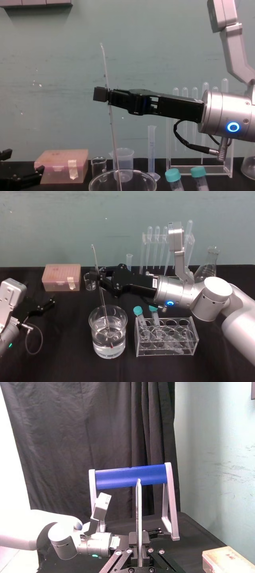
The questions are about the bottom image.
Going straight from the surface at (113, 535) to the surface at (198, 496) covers 91.4cm.
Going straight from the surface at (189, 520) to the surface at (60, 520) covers 54.2cm.
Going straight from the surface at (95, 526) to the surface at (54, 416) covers 121.5cm.
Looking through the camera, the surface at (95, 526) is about 33.1cm away.
